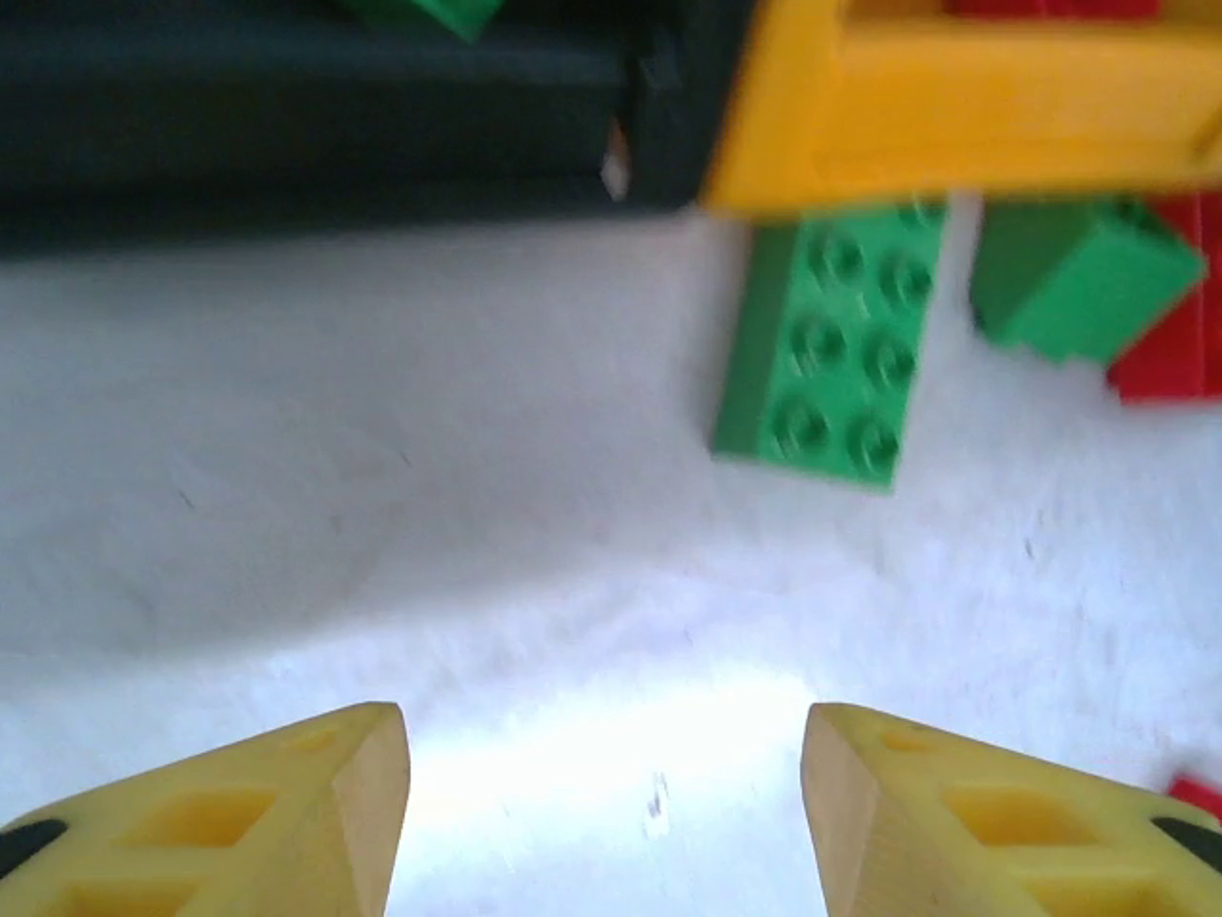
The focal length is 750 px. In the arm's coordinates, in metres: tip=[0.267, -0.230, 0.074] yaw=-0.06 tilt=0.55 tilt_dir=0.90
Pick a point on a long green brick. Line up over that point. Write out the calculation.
Long green brick: pixel (825, 344)
Going straight down, the gripper lands at: (508, 639)
Offset right in the image ≈ 0.056 m
Offset up in the image ≈ 0.056 m
Image right, in the arm's axes = (cos(yaw), sin(yaw)) = (cos(-0.06), sin(-0.06)) = (0.998, -0.060)
Image up, in the arm's axes = (-sin(yaw), cos(yaw)) = (0.060, 0.998)
Move = offset right × image right + offset up × image up = 0.056 × (0.998, -0.060) + 0.056 × (0.060, 0.998) = (0.059, 0.053) m
Goal = tip + move = (0.267, -0.230) + (0.059, 0.053) = (0.326, -0.177) m
Distance to move = √(0.059² + 0.053²) = 0.079 m
Lined up to begin with (within 0.02 m)? 0.079 ≥ 0.02, so no
